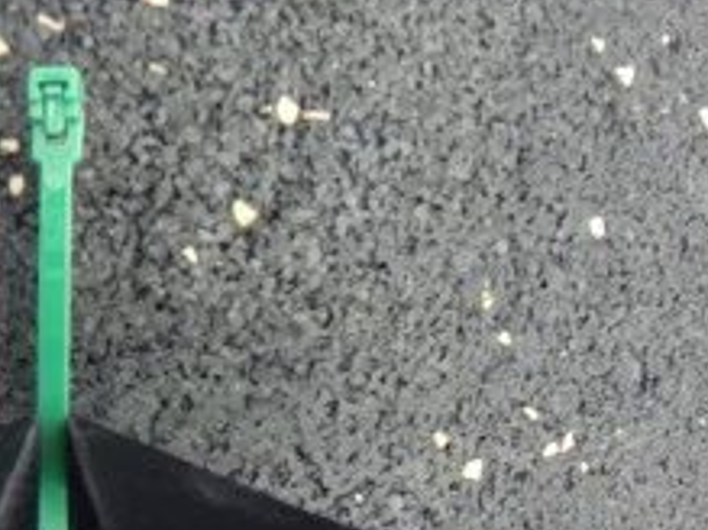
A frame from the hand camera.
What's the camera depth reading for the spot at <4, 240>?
The spot at <4, 240> sits about 118 millimetres away.
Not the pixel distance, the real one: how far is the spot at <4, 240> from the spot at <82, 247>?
Roughly 14 millimetres in a straight line.
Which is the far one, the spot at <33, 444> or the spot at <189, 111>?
The farther one is the spot at <189, 111>.
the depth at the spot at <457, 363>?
I'd say 148 millimetres.
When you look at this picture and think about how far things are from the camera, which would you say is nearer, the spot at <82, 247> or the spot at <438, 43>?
The spot at <82, 247> is the nearer one.
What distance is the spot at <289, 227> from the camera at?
It's about 137 millimetres away.
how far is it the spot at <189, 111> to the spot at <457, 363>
About 72 millimetres apart.
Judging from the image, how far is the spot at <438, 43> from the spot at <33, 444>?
I get 113 millimetres.
